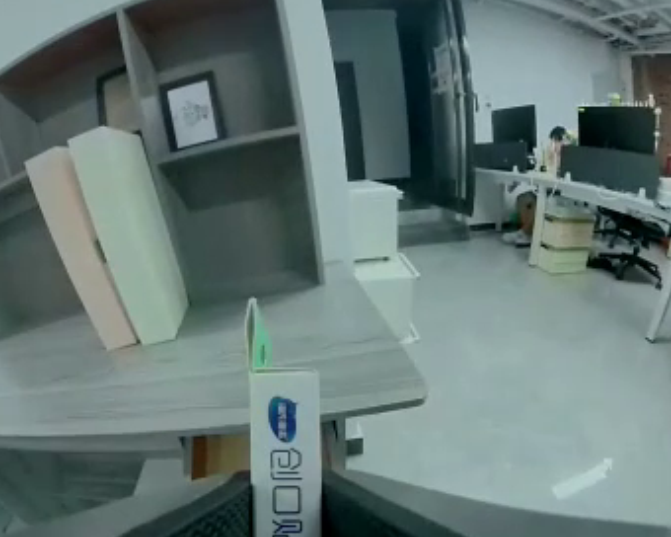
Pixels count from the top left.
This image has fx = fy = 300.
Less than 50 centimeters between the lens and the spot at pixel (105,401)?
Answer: yes
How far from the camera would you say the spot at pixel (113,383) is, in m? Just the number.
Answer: 0.336
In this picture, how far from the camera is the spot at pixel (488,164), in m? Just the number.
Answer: 3.215
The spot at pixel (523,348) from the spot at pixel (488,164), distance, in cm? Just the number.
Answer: 236.8
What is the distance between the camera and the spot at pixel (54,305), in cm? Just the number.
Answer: 59.0
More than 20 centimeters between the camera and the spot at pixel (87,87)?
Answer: yes
